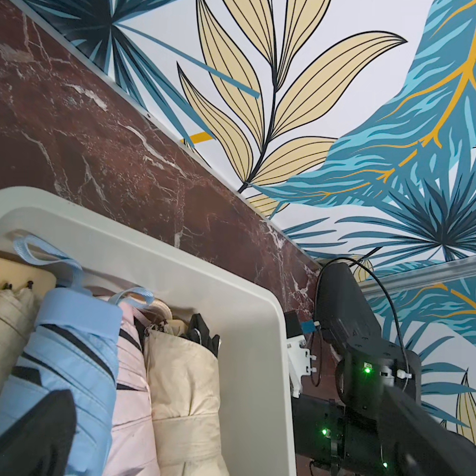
required lateral move for the storage box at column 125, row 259 = Left.
the storage box forward offset from the gripper tips along the tool axis = 14.6 centimeters.
